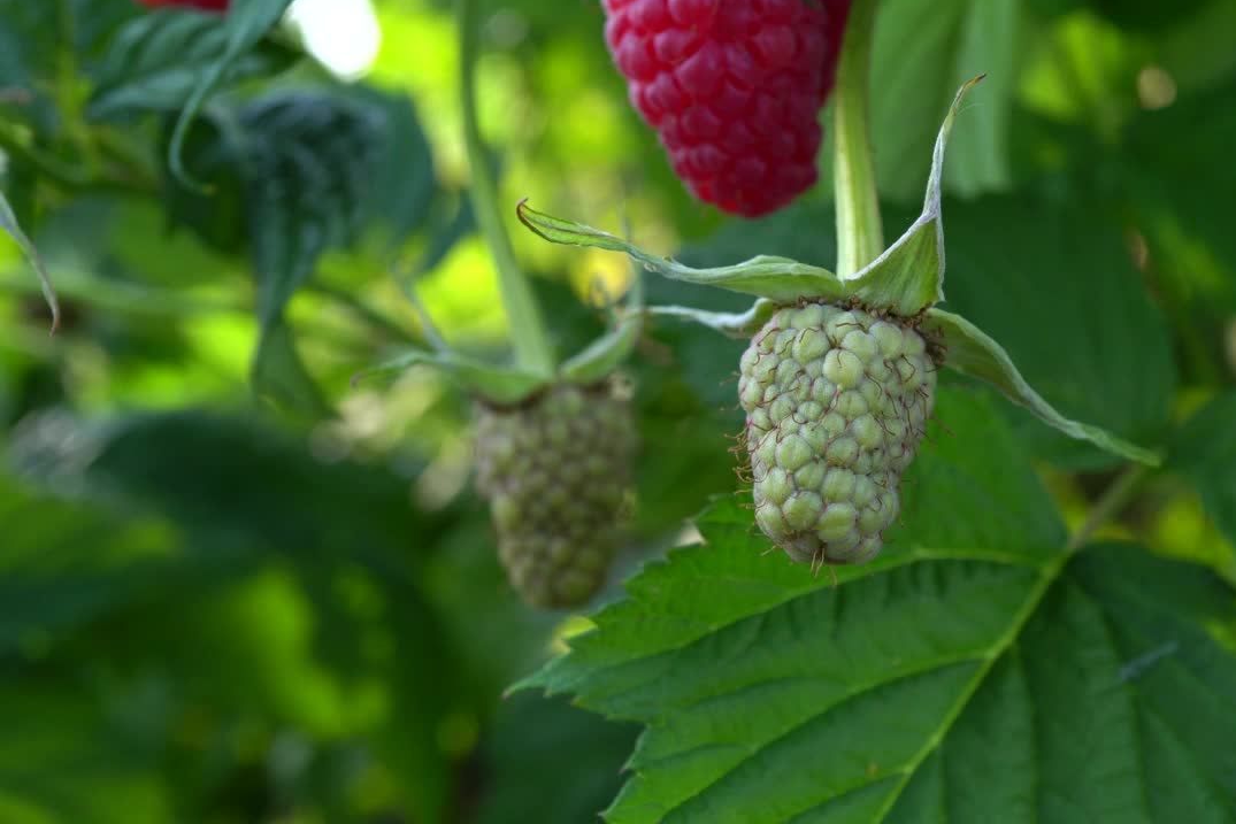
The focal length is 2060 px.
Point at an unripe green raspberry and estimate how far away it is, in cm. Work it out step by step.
Position in the image: (834, 425)
Edges: (821, 561), (845, 307)
Size in pixels = sqrt((845 - 821)**2 + (561 - 307)**2) = 255 px
Real size ~ 1.8 cm
Depth = focal length * real size / size in pixels = 2060 * 1.8 / 255 = 14.5 cm
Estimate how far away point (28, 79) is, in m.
0.213
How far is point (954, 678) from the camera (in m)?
0.183
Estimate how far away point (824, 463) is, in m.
0.144
